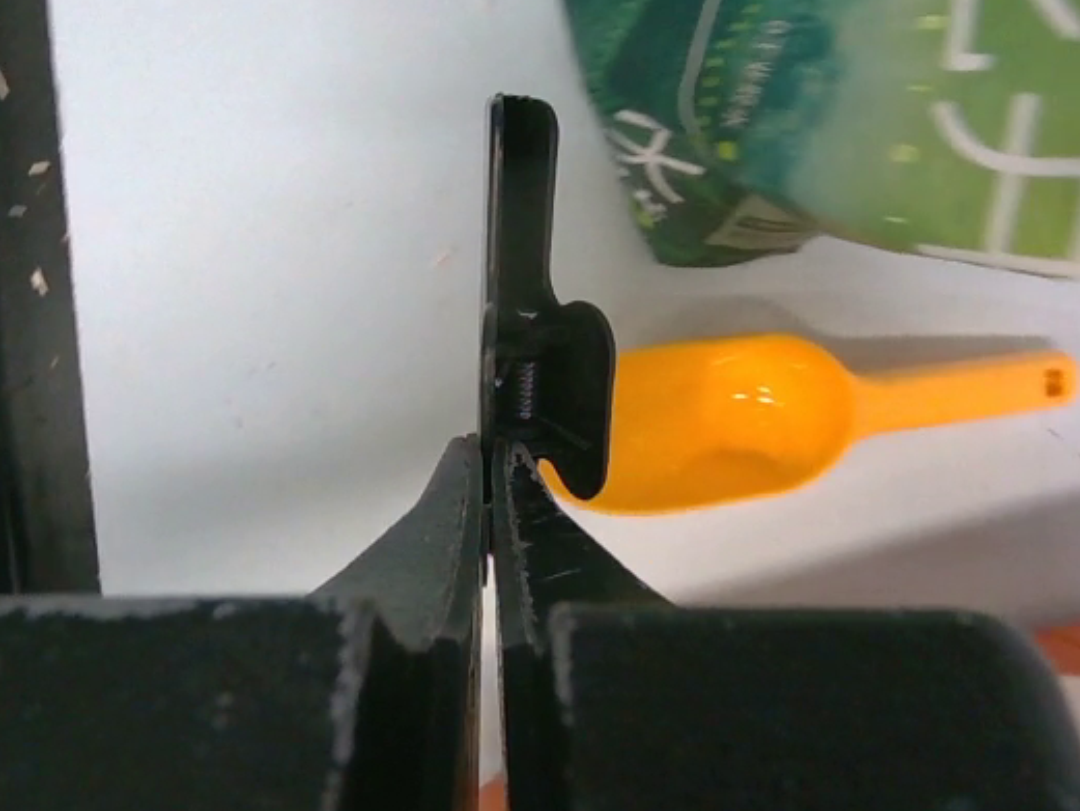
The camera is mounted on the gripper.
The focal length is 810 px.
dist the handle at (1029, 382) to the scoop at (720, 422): 12.6cm
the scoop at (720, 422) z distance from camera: 31.0cm
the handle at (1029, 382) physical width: 2.2cm
